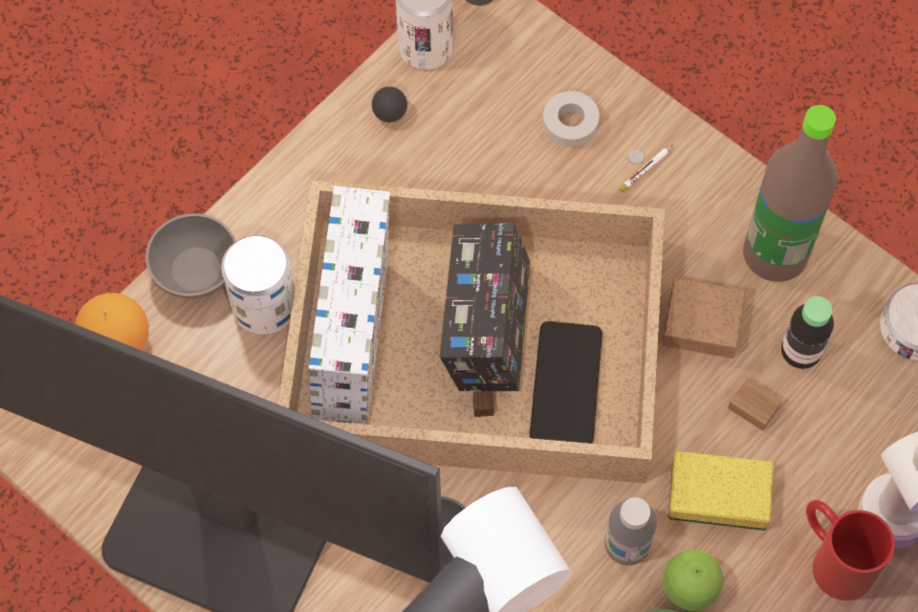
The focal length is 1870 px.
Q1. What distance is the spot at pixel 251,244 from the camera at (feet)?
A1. ~6.7 feet.

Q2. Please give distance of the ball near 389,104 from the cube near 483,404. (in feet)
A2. ~1.3 feet.

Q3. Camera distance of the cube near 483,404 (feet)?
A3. ~6.7 feet.

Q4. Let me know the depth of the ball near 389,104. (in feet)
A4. ~7.2 feet.

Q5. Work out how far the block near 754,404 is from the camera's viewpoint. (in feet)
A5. ~6.7 feet.

